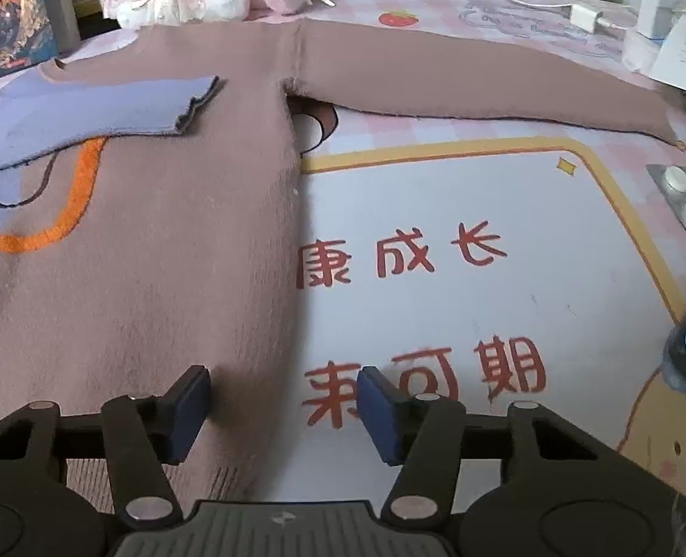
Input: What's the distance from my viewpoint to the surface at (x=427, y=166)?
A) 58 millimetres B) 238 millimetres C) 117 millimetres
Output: B
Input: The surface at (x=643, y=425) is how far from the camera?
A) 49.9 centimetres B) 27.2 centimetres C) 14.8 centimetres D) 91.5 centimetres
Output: C
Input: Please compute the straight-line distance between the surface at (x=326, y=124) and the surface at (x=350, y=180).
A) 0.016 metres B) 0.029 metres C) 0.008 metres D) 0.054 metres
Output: D
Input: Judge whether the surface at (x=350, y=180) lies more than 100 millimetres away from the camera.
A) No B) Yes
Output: B
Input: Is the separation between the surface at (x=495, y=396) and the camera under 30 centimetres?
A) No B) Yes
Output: B
